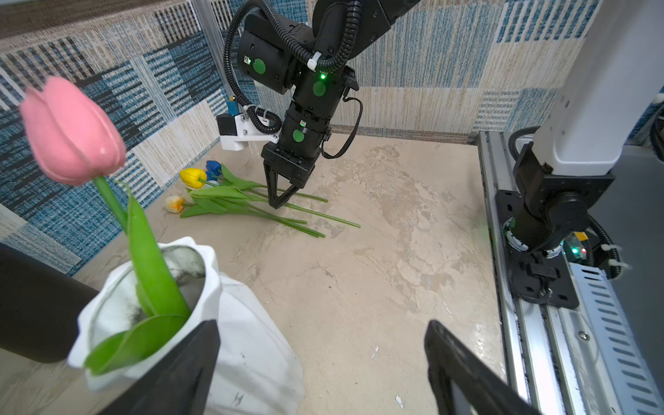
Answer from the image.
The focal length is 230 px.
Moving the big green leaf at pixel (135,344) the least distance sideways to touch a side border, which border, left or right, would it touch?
left
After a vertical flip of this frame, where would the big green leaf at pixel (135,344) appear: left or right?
left
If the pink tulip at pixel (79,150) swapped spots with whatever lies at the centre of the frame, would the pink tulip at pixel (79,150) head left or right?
right
